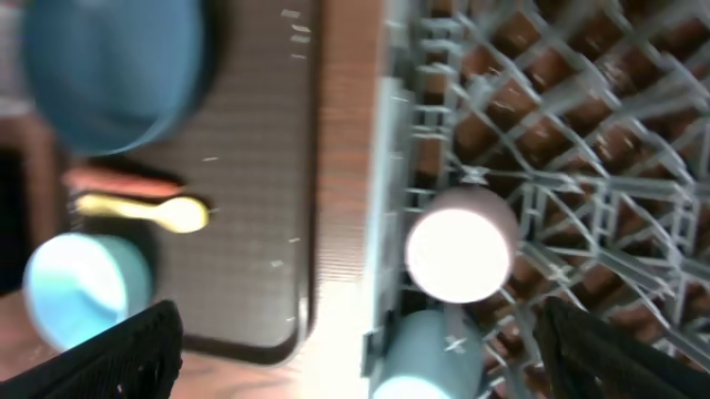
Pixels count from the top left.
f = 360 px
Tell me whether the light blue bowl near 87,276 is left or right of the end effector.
left

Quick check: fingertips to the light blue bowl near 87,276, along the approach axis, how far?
~25.2 cm

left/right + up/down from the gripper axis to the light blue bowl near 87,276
29.8 cm left, 17.5 cm down

